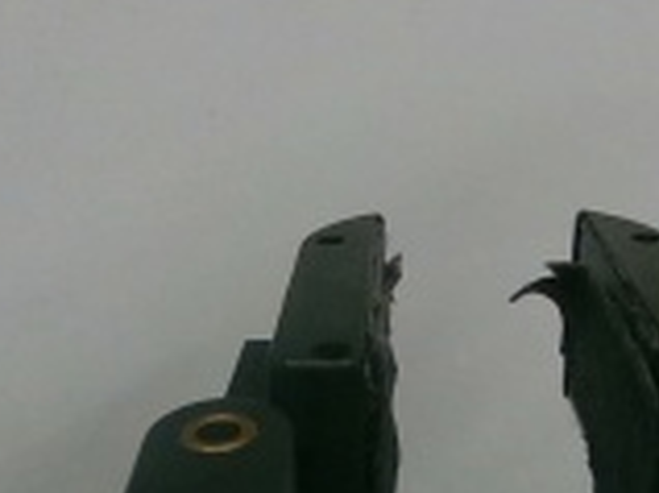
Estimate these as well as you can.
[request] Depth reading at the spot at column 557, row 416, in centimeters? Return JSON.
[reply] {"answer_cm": 16.4}
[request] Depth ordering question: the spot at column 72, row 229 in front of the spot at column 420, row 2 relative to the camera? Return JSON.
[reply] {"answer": true}
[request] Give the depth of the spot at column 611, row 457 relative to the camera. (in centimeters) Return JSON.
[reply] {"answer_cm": 8.4}
